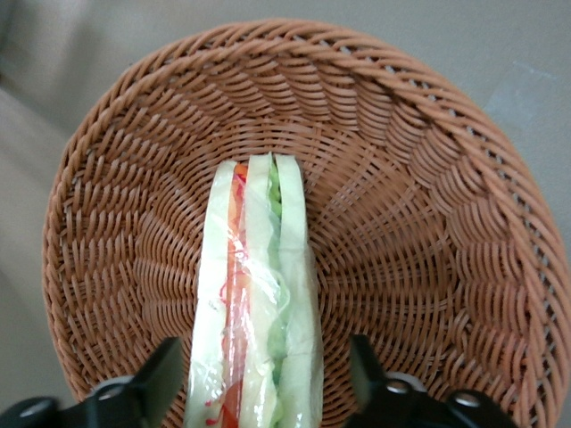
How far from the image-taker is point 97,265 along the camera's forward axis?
24.3cm

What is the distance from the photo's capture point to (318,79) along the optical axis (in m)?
0.175

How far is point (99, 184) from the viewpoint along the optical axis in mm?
224

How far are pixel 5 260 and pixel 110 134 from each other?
0.695 ft

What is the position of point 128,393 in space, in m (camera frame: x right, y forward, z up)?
(-0.045, 0.097, -0.049)

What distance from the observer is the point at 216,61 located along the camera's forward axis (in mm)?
176

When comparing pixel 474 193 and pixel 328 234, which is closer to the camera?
pixel 474 193

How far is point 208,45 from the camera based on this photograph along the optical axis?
17.6 cm

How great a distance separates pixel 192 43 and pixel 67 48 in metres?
0.163

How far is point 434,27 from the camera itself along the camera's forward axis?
0.642ft

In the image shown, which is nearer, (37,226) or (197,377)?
(197,377)

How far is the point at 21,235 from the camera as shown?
30.9 centimetres

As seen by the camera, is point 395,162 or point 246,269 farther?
point 395,162

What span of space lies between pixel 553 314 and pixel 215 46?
0.197 meters

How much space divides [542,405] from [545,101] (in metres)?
0.151

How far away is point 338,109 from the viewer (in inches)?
7.39

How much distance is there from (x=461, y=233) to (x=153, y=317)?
21.6cm

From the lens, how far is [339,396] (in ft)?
0.732

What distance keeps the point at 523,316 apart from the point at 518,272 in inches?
0.80

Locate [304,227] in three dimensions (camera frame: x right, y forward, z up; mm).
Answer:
(8, 169, -4)

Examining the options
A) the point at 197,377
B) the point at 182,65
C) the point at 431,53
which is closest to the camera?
the point at 197,377

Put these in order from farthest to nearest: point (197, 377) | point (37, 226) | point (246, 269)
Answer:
point (37, 226) > point (246, 269) > point (197, 377)

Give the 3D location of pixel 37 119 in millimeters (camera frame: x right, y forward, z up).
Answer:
(-211, 289, 84)
